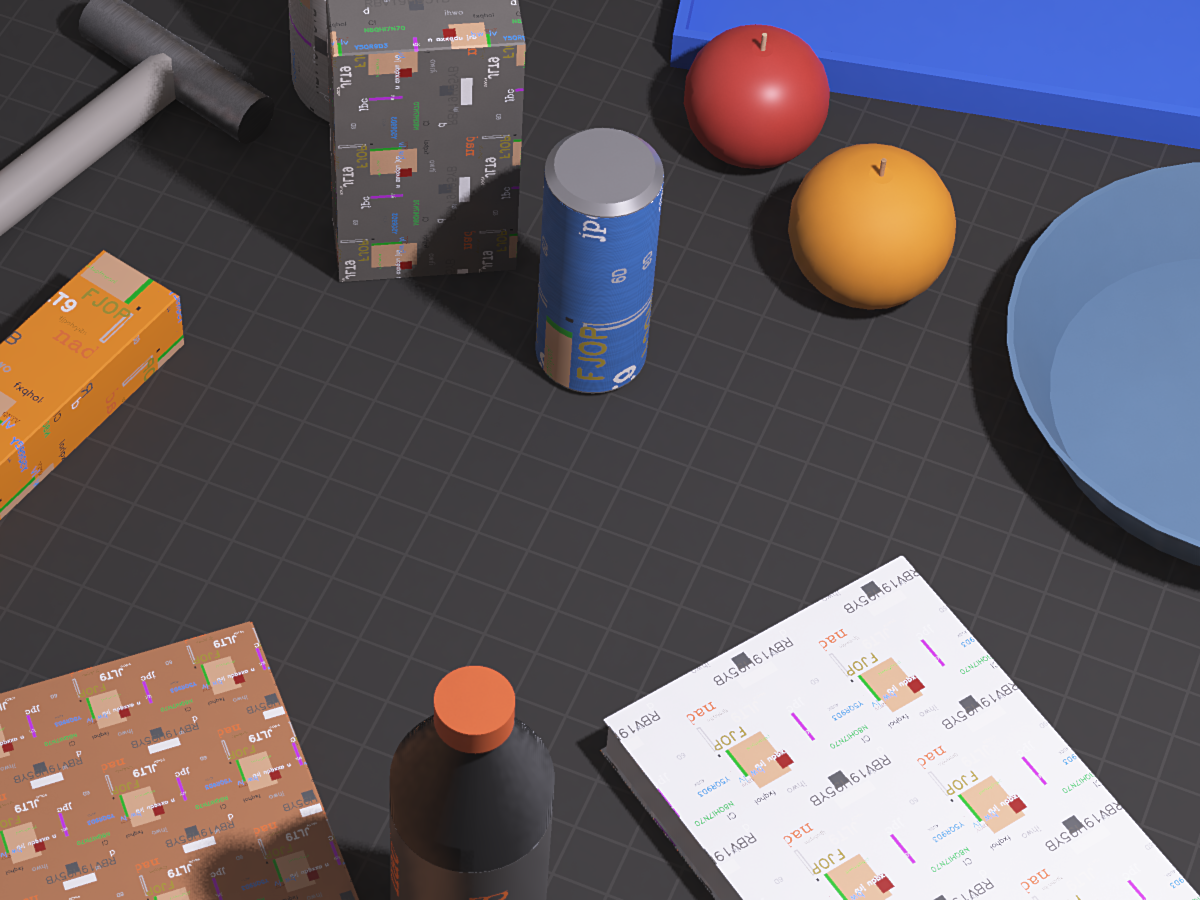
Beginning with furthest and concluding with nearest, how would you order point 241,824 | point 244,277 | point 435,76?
point 244,277 > point 435,76 > point 241,824

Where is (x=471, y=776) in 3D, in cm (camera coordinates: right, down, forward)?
(-4.8, 12.2, 114.4)

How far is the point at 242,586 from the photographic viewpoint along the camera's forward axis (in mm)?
1377

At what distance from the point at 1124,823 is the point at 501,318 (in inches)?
15.46

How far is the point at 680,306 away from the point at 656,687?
0.22 metres

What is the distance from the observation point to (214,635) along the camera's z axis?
1330 millimetres

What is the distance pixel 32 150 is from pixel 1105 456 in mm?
537

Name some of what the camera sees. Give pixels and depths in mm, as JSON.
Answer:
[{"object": "bottle", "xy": [471, 798], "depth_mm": 1148}]

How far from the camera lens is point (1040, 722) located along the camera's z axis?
1324 millimetres

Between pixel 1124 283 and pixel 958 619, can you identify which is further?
pixel 1124 283

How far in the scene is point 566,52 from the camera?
1.59 m

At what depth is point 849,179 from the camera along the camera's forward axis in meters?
1.45

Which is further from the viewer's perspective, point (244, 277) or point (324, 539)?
point (244, 277)

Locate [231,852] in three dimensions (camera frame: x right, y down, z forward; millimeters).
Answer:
(-152, 166, 1266)

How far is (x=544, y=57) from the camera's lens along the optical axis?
1583 millimetres

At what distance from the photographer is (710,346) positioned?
1.47 meters

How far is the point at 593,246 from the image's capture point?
53.67 inches

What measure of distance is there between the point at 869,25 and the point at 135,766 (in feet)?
1.91
